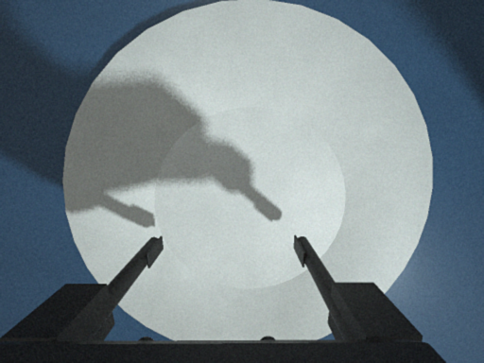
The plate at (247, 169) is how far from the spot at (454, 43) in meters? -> 0.168 metres
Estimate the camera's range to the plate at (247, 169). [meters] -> 0.141 metres
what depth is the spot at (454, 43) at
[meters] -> 0.129 metres
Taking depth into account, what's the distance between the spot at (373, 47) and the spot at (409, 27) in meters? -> 0.043 metres
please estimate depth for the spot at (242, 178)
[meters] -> 0.142 metres
